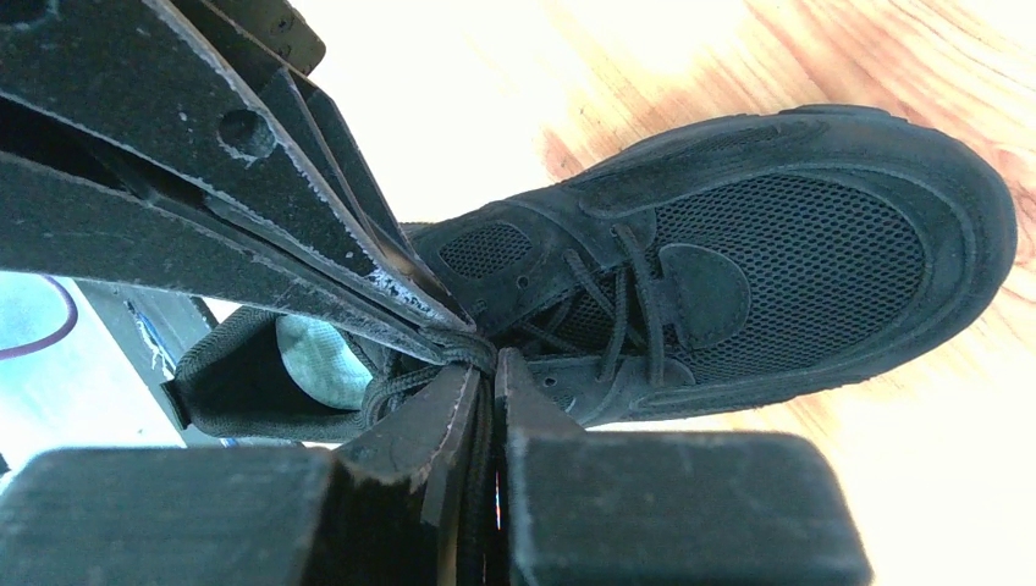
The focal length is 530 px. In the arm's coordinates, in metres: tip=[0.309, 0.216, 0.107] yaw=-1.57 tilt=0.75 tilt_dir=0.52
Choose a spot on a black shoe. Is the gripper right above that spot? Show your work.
Black shoe: pixel (778, 249)
Where the gripper would land: (591, 283)
Gap right in the image ≈ 0.071 m
Gap up in the image ≈ 0.031 m
Image right, in the arm's axes = (cos(yaw), sin(yaw)) = (cos(-1.57), sin(-1.57)) = (0.001, -1.000)
Image up, in the arm's axes = (-sin(yaw), cos(yaw)) = (1.000, 0.001)
Move = gap right × image right + gap up × image up = 0.071 × (0.001, -1.000) + 0.031 × (1.000, 0.001) = (0.031, -0.071) m
Goal = tip + move = (0.309, 0.216) + (0.031, -0.071) = (0.340, 0.145) m
Distance to move = √(0.031² + (-0.071)²) = 0.077 m
Lined up (within 0.02 m)? 0.077 ≥ 0.02, so no
